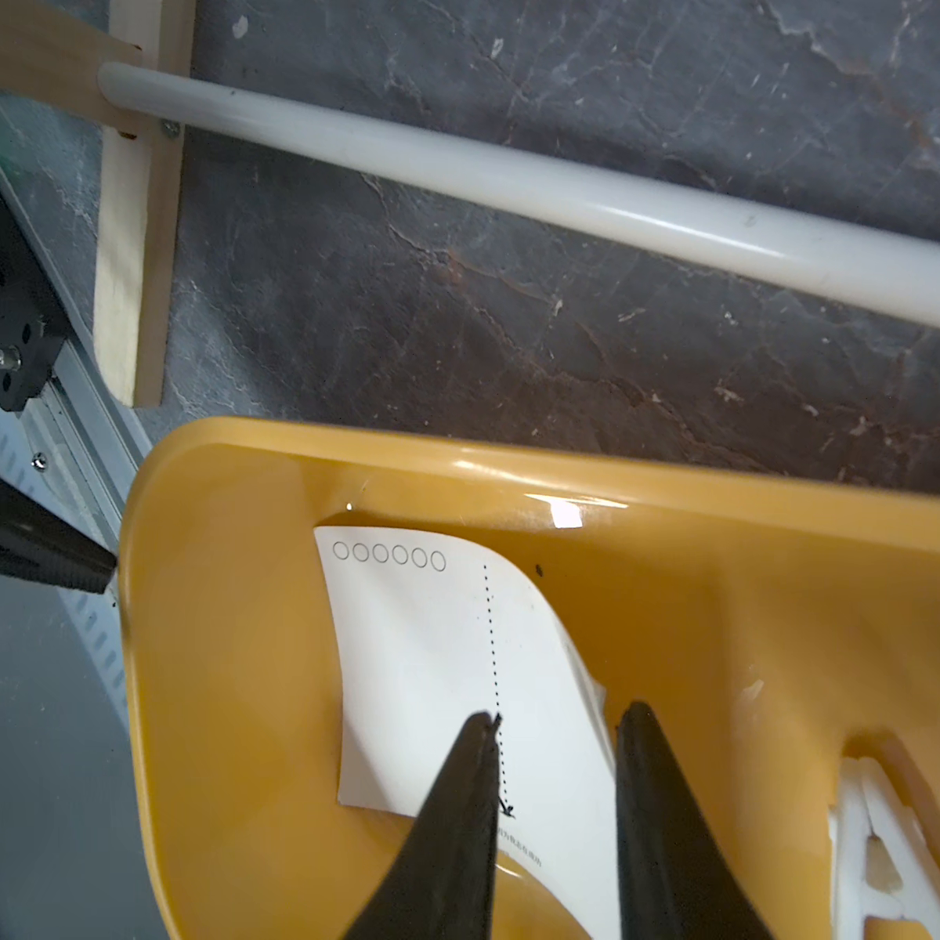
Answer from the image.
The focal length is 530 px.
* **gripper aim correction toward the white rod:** Right by 0.03 metres; up by 0.08 metres.
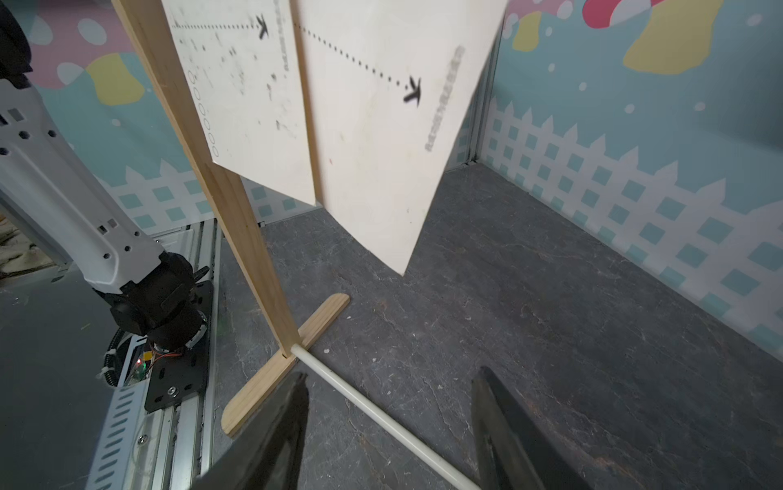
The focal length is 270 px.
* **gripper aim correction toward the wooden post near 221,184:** Left by 0.14 metres; up by 0.02 metres.
